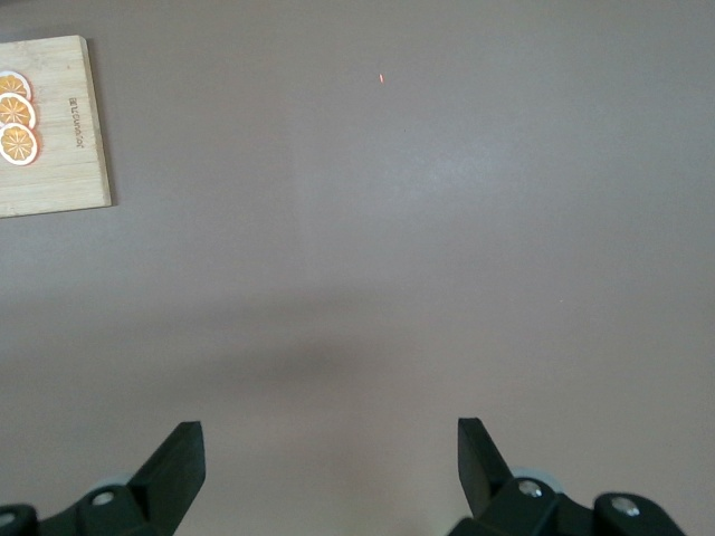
Prompt: Find the distance between pixel x=163, y=54 and the camera. (Unit: centimeters) Leave out the unit.
Response: 61.1

Prompt: Quick one: depth of pixel x=130, y=258 (centimeters)? Leave out the unit.
Response: 64.6

Prompt: Where along the depth axis is pixel x=496, y=114, counting from the camera (centimeters)? Leave out the unit.
Response: 60.4

Prompt: Work out how far pixel x=371, y=233 is from the camera's viewpoint. (Unit: centimeters) Leave out the unit.
Response: 62.9

Prompt: How far do you reckon pixel x=371, y=233 is from pixel x=130, y=258 (centimeters)? Leave out the unit.
Response: 36.4

